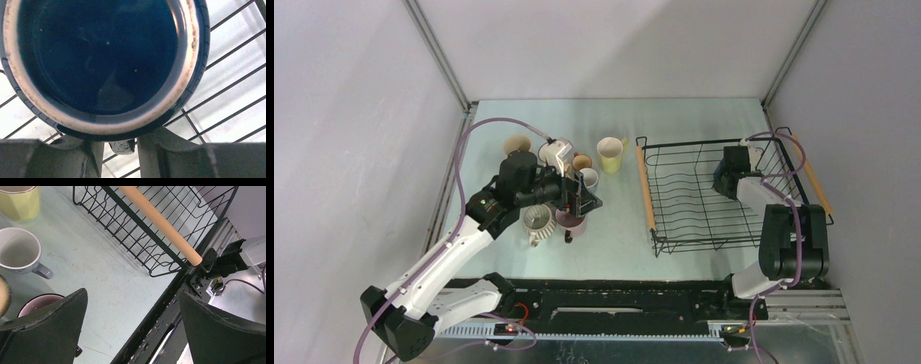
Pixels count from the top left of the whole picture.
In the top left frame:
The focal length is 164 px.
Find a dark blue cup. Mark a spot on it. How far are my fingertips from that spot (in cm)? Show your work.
Where the fingertips would meet: pixel (120, 110), depth ≈ 14.9 cm
Dark blue cup: pixel (101, 64), depth ≈ 8.2 cm
Forward = object depth - fingertip depth = 8.2 - 14.9 = -6.7 cm
Right of the fingertips ≈ -0.9 cm
Down from the fingertips ≈ -3.0 cm
Straight-line distance = √(forward² + right² + down²) = √((-6.7)² + (-0.9)² + (-3.0)²) = 7.4 cm
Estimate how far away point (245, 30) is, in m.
0.157
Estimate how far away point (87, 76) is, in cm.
8.2
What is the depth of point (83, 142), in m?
0.074
